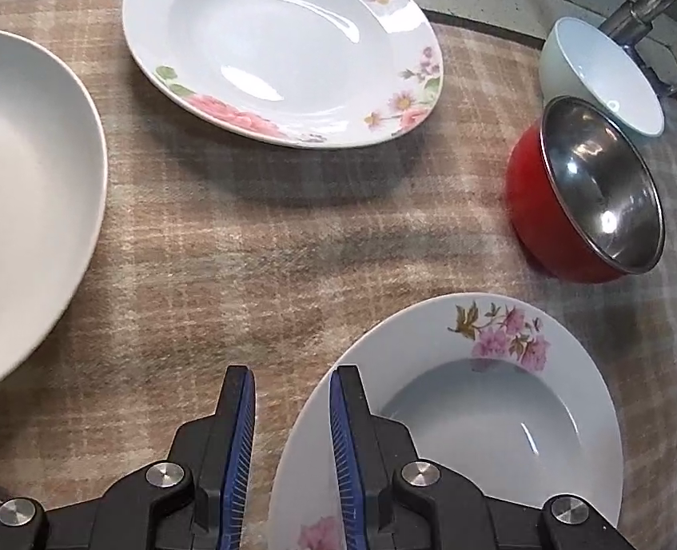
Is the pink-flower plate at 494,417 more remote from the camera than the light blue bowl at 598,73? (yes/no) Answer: no
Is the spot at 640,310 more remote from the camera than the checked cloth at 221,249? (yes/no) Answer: yes
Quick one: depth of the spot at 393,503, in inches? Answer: 3.1 in from the camera.
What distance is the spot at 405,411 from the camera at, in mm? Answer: Roughly 212 mm from the viewpoint.
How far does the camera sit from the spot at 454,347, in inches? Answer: About 8.7 in from the camera.
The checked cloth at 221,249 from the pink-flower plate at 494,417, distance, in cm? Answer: Just about 15.6 cm.
